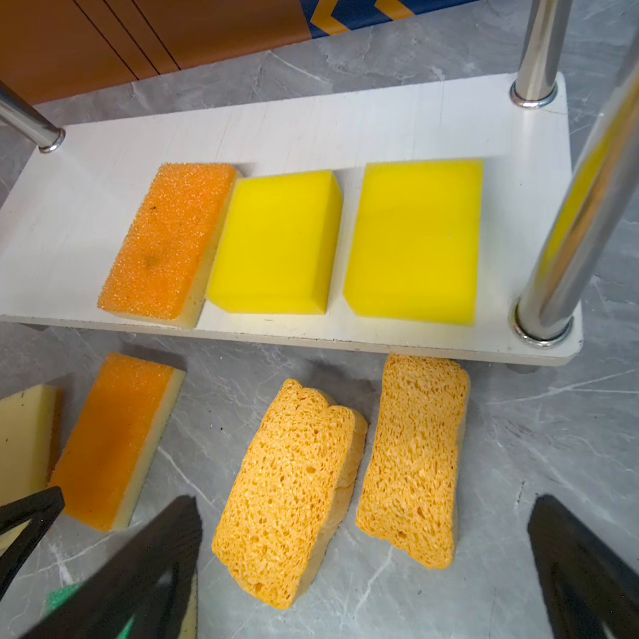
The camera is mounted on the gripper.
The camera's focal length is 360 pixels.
**Seen from the wrist camera, if the arm fetches the orange-topped sponge near x=155, y=283 and brings it back to the gripper's starting point, is the trip back a move to the left?**
No

**When passing the orange-topped sponge near x=155, y=283 over to the bright yellow sponge near x=411, y=276, does the object travel leftward in the photo?**
No

